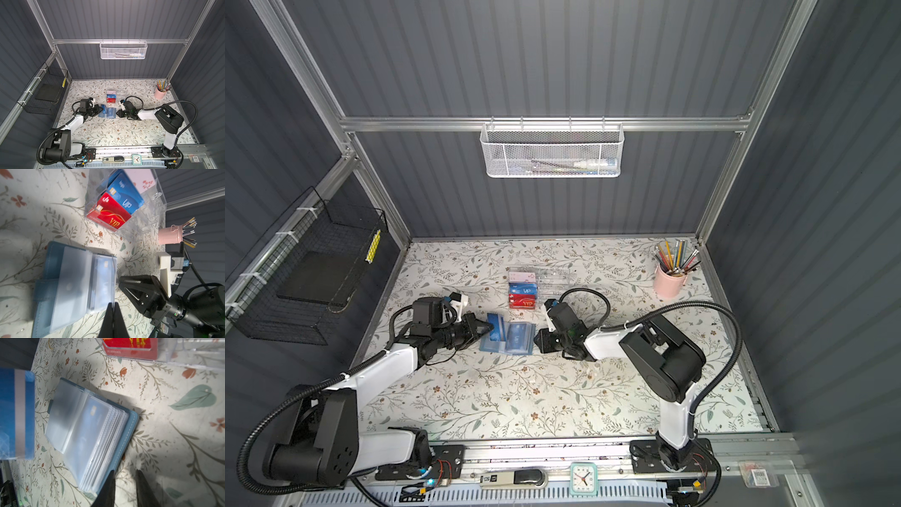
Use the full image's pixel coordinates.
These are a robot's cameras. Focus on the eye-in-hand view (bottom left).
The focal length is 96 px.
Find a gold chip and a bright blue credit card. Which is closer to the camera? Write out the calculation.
Gold chip: pixel (93, 410), depth: about 11.5 cm
Bright blue credit card: pixel (14, 413), depth: about 9.2 cm
Compare the depths: 9.2 < 11.5
Closer: bright blue credit card
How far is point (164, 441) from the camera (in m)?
0.09
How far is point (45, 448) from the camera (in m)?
0.22
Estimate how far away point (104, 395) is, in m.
0.14
